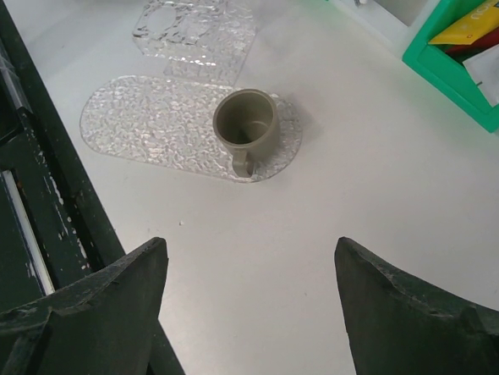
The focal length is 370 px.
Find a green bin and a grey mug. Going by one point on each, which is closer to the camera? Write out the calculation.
Green bin: pixel (440, 69), depth ≈ 35.7 cm
Grey mug: pixel (245, 122), depth ≈ 40.1 cm
Comparison: 35.7 < 40.1
Closer to the camera: green bin
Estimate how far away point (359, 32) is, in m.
0.439
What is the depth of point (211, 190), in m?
0.407
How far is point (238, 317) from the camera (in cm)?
35.5
